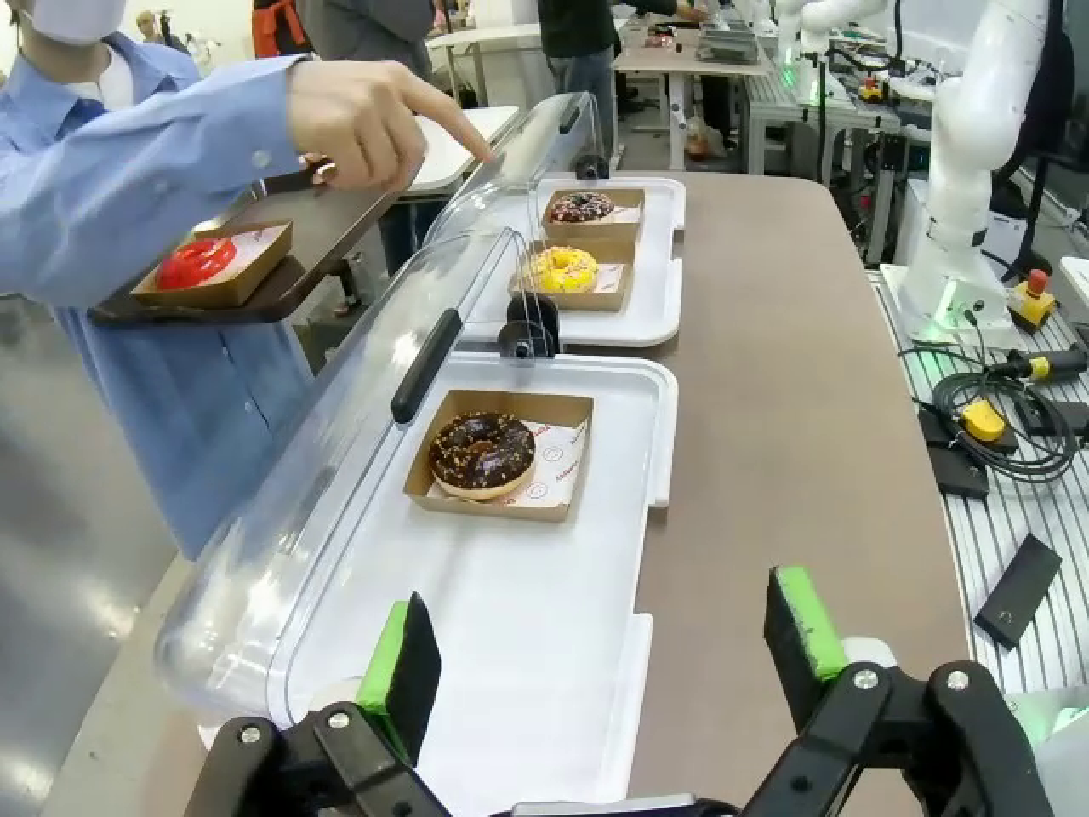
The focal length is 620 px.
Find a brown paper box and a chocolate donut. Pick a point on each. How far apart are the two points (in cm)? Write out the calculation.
Brown paper box: at (557, 409), depth ≈ 57.2 cm
Chocolate donut: at (482, 451), depth ≈ 52.0 cm
Gap across the image ≈ 7.4 cm
Depth gap = 57.2 − 52.0 = 5.2 cm
Distance = √(gap across the image² + depth gap²) = √(7.4² + 5.2²) = 9.0 cm
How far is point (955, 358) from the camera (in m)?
0.806
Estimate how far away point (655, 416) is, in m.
0.558
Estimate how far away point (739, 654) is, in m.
0.401
